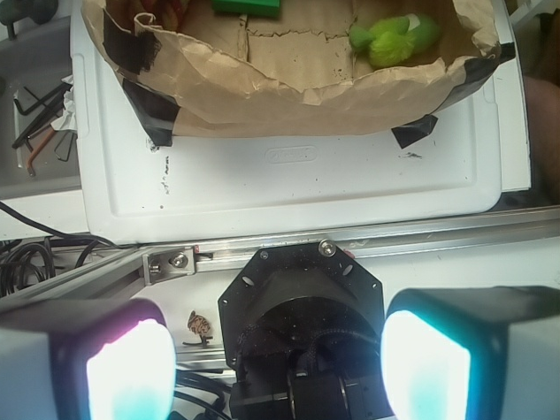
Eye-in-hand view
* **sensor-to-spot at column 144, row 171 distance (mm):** 284
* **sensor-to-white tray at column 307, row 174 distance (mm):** 288
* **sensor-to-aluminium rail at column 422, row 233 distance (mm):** 289
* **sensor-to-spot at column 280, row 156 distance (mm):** 288
